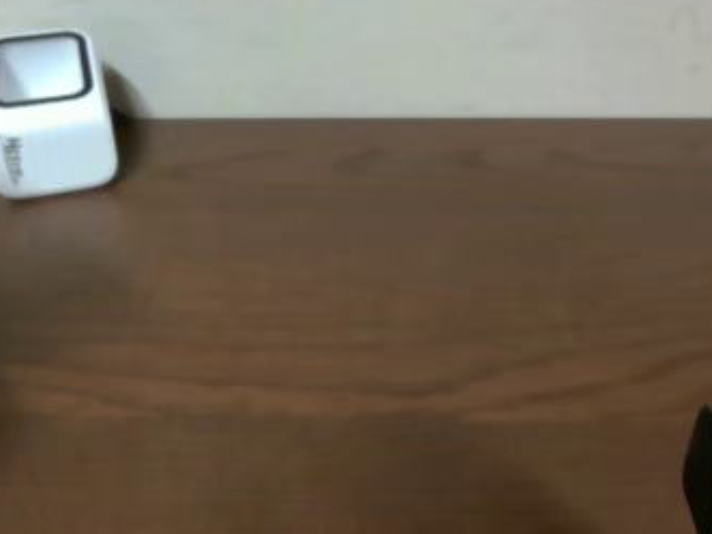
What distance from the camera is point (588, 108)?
595 millimetres

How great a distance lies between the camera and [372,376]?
34.3 cm

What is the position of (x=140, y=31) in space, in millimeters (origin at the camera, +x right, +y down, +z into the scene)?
(-178, -195, 555)

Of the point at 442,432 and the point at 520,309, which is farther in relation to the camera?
the point at 520,309

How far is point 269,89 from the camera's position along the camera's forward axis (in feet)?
1.92

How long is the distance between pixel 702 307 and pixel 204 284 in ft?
0.91

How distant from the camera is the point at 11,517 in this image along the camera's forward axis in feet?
0.90

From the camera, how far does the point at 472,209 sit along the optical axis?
474 millimetres

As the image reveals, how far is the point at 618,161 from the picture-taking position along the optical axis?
534mm

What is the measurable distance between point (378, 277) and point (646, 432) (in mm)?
161

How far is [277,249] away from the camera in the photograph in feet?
1.42

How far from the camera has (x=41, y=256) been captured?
42.4 cm

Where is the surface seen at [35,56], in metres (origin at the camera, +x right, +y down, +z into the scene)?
(-0.237, -0.155, 0.494)

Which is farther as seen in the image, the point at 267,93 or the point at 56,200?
the point at 267,93

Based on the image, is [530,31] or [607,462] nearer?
[607,462]

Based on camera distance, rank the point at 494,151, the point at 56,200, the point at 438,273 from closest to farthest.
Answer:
the point at 438,273 < the point at 56,200 < the point at 494,151

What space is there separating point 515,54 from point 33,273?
0.40 metres

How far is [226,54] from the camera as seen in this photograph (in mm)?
567

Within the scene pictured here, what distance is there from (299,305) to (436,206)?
13.9 centimetres

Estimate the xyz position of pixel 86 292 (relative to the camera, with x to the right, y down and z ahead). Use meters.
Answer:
(-0.154, 0.015, 0.394)

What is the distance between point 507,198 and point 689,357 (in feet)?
0.56

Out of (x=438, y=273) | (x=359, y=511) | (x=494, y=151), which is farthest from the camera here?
(x=494, y=151)

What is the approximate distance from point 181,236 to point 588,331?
250 mm
